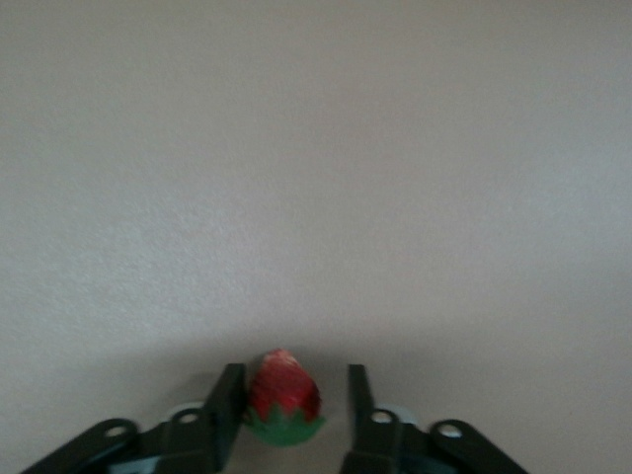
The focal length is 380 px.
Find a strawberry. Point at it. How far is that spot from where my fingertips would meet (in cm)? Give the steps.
Where the fingertips would meet: at (295, 385), depth ~ 16.4 cm
Strawberry: at (283, 397), depth ~ 14.1 cm
Ahead = object depth - fingertip depth = 14.1 - 16.4 = -2.3 cm
Right of the fingertips ~ -0.3 cm
Down from the fingertips ~ -0.4 cm
Straight-line distance = sqrt(ahead**2 + right**2 + down**2) = sqrt((-2.3)**2 + (-0.3)**2 + (-0.4)**2) = 2.4 cm
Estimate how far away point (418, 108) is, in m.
0.209
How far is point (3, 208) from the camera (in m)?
0.157
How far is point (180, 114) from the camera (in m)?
0.181
